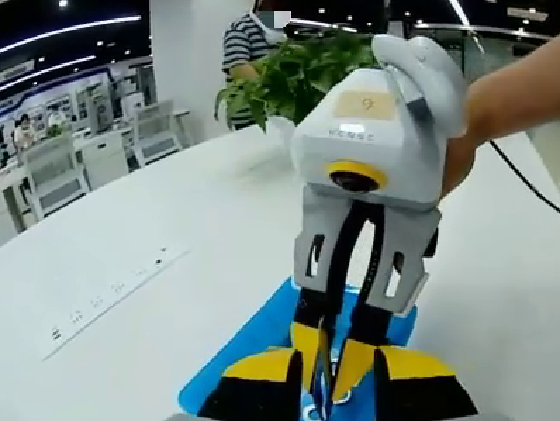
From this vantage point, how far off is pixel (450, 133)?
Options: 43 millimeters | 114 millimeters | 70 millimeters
114 millimeters
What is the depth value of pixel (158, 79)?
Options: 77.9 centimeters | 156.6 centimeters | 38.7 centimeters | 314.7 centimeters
314.7 centimeters
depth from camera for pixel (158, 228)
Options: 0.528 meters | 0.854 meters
0.528 meters
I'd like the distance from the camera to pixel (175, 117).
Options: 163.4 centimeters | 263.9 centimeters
263.9 centimeters
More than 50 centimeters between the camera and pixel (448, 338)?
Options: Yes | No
No
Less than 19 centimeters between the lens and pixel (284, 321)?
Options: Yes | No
No
